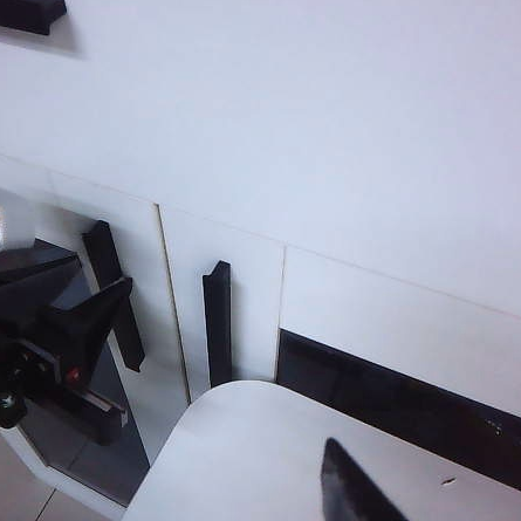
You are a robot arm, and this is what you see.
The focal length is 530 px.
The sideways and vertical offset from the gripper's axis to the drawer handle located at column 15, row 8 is 7 cm left and 5 cm up.
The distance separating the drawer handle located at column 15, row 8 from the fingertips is 18 cm.
